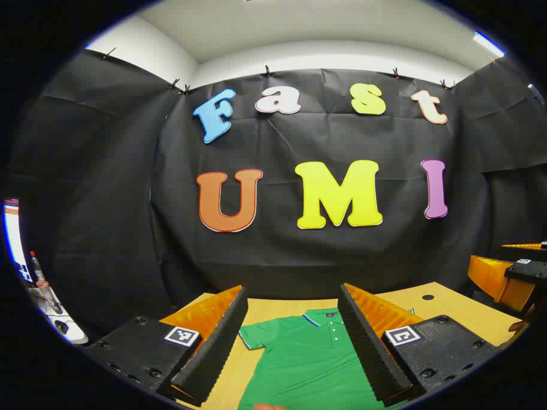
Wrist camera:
From the viewpoint of this photo, the point at (148,152) is 84.7 cm away.
Of the point at (235,312) and the point at (374,218), the one farther from the camera is the point at (374,218).
The point at (421,269) is at a depth of 57.9 cm.
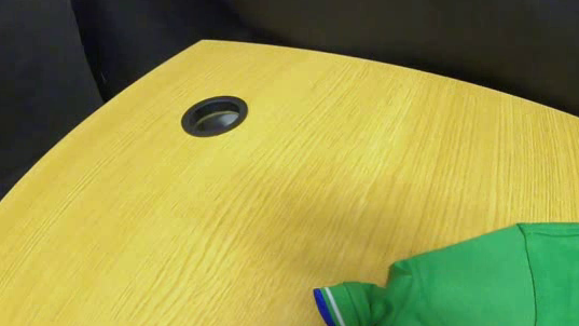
From the viewpoint of this photo, the point at (515,186) is 17.8 cm away.
Of the point at (513,213) and the point at (288,314), the one farther from the camera is the point at (513,213).
The wooden table at (155,257) is at a depth of 16.6 cm.
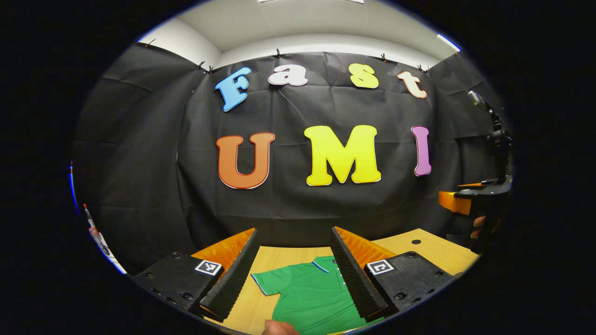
From the viewpoint of this photo, the point at (206,139) is 70.9 cm away.
Of the point at (305,133) and the point at (270,272), the one farther from the camera is the point at (305,133).
The point at (220,180) is at a depth of 66.0 cm.
